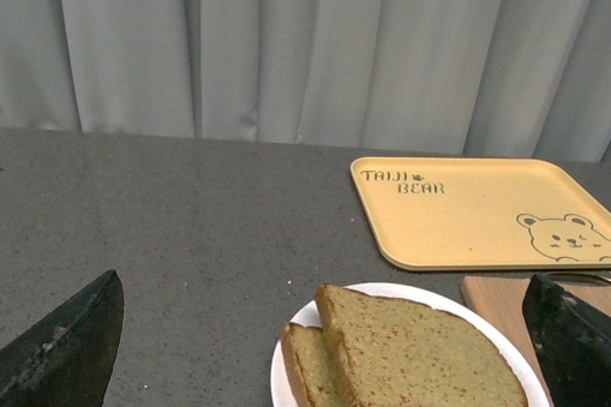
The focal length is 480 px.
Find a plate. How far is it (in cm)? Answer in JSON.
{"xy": [439, 213], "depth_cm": 59.6}
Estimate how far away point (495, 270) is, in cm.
51.5
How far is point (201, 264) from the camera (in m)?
0.492
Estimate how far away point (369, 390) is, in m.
0.281
